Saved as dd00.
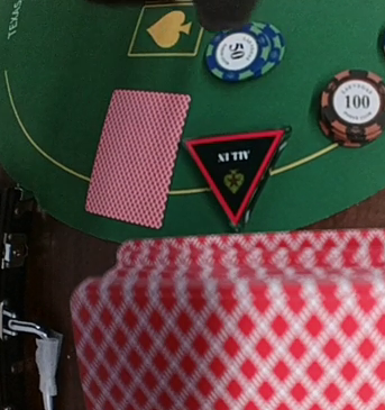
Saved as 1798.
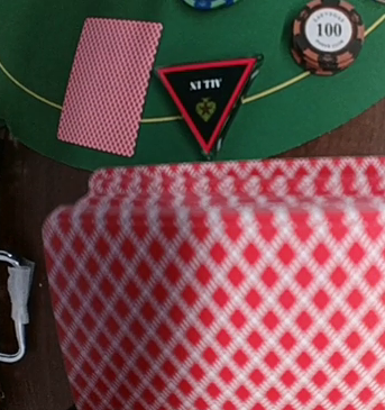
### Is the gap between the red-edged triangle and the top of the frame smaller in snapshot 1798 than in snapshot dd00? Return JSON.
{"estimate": "yes"}

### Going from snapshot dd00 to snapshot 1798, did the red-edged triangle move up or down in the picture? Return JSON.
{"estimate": "up"}

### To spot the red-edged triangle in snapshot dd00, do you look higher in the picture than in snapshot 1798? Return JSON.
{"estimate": "no"}

